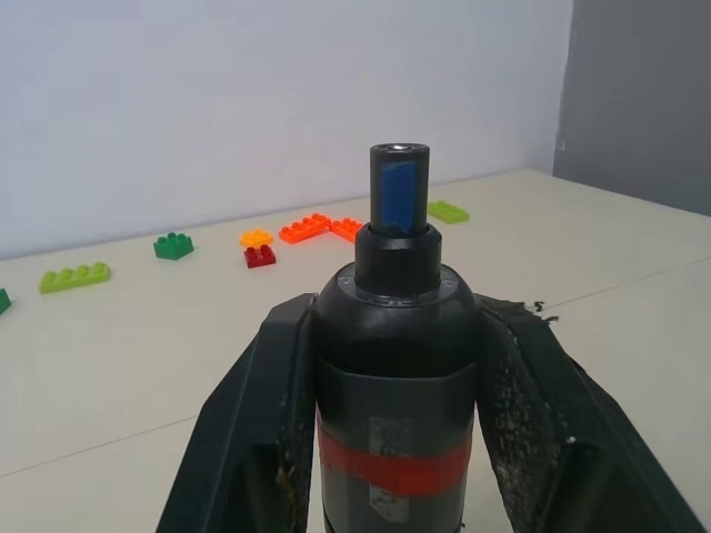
distance camera to the spot at <320, 76> - 603 millimetres
the electric screwdriver seen at <397, 368> distance to camera - 76 millimetres
viewer distance to the spot at <503, 456> - 75 millimetres
